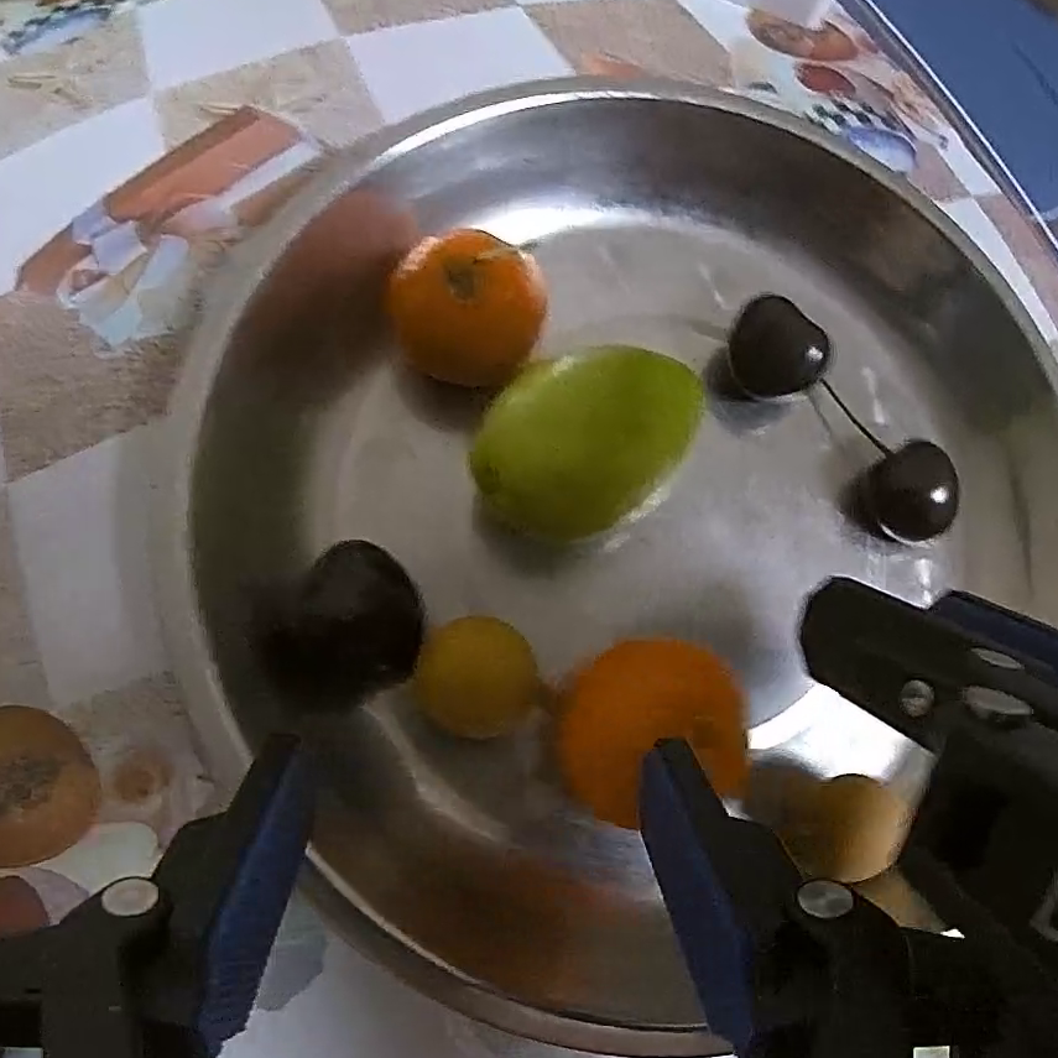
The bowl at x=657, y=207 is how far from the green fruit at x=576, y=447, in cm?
9.7 centimetres
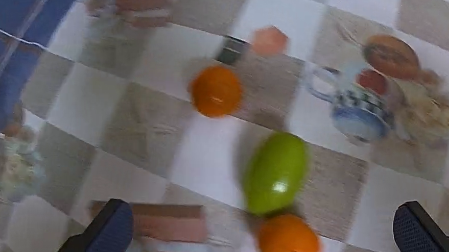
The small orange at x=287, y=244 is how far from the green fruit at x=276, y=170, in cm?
4.5 centimetres
